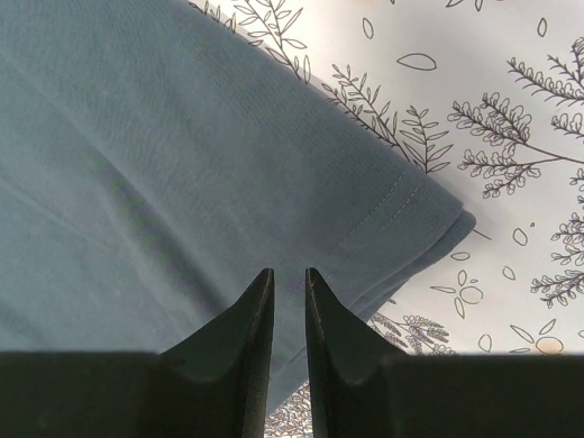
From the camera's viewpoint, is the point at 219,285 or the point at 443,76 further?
the point at 219,285

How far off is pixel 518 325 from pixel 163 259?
0.483 ft

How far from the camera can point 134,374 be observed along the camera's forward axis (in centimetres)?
3.3

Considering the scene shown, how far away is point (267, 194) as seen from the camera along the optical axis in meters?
0.168

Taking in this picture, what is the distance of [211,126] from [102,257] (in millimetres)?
91

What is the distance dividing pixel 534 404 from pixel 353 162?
126 mm

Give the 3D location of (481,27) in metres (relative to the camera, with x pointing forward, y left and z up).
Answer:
(0.124, -0.054, 0.054)

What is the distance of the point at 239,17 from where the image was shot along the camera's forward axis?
5.51 inches

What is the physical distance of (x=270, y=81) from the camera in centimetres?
14.6

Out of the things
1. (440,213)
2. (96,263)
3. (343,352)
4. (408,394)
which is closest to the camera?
(408,394)

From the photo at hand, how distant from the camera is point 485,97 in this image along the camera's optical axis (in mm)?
132

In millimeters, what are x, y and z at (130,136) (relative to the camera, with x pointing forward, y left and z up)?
(169, 62, 32)

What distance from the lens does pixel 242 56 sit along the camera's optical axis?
0.474 feet

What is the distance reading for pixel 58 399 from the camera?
3.2 cm

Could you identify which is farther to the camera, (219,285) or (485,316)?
(219,285)

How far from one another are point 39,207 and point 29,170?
1.8 centimetres

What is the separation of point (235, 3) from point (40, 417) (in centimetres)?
13.5

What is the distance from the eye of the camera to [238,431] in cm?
6.2

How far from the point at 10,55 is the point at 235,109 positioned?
93 mm

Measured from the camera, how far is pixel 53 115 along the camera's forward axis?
177 mm

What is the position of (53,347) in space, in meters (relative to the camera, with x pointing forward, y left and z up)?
(0.252, 0.138, -0.074)

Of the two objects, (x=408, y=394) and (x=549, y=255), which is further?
(x=549, y=255)

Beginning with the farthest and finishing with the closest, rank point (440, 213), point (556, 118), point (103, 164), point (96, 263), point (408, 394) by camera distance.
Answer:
point (96, 263)
point (103, 164)
point (440, 213)
point (556, 118)
point (408, 394)
